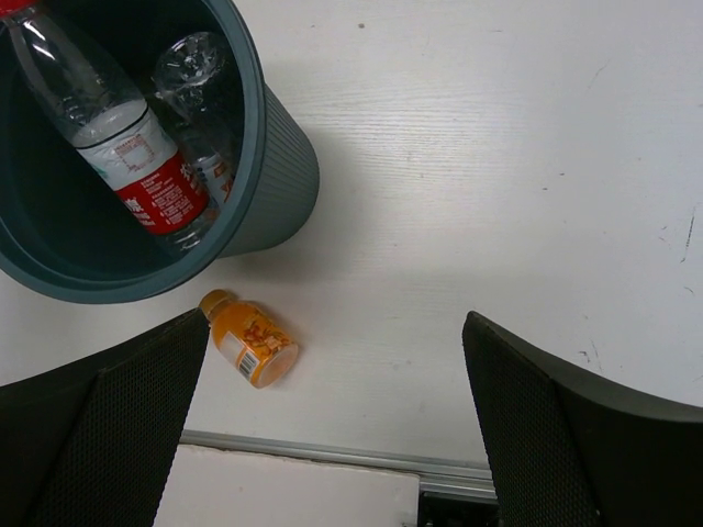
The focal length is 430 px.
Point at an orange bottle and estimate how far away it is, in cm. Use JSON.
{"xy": [249, 340], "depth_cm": 44.6}
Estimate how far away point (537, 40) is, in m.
0.44
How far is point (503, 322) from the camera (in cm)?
45.7
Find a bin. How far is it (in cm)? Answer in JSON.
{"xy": [74, 246], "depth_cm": 33.0}
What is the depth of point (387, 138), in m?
0.47
